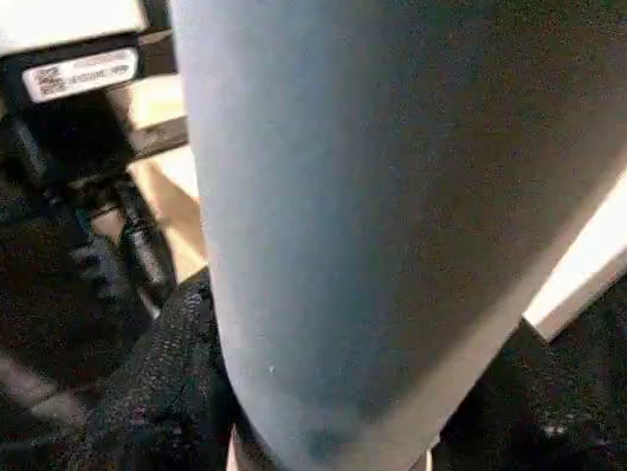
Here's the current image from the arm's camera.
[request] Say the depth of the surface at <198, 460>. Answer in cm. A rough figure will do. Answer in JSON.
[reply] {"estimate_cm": 7}
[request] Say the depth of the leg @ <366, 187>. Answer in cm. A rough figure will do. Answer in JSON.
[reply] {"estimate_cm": 4}
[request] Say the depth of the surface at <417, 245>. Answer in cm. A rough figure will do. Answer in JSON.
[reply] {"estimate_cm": 5}
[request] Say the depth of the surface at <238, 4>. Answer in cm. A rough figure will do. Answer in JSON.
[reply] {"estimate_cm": 4}
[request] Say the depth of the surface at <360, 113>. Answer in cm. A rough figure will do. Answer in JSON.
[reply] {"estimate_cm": 4}
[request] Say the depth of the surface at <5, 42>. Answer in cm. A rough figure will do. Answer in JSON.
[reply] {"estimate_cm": 16}
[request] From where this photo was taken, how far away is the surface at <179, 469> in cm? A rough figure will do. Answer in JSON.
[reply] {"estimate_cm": 6}
